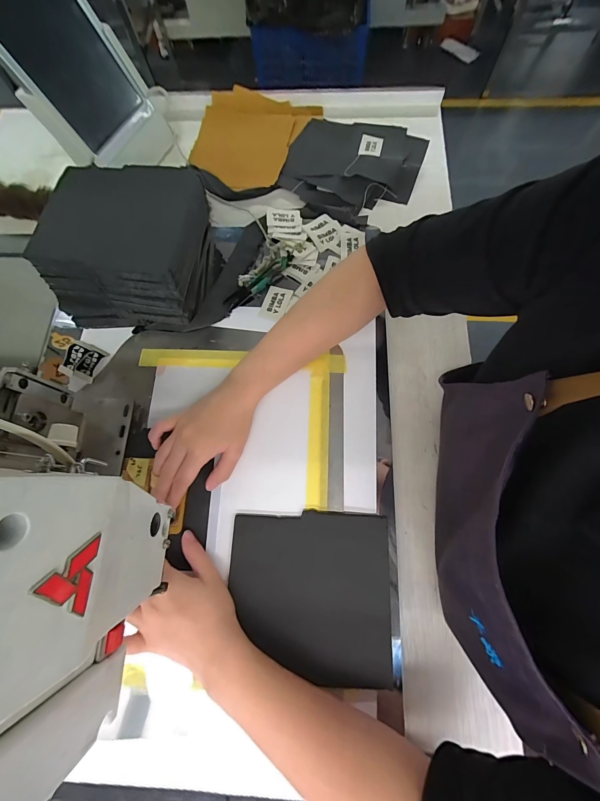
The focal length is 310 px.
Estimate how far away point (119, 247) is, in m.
0.341
